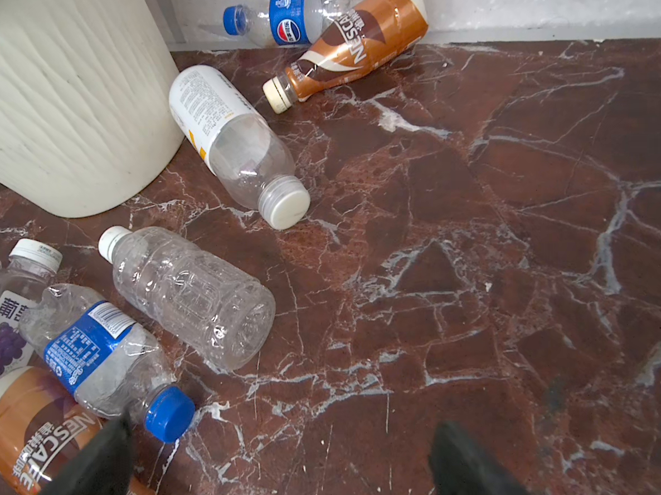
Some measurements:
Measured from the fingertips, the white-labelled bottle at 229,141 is 258 mm away.
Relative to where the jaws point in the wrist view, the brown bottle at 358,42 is 70 mm up.
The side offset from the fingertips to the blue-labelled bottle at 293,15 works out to 24 mm right.
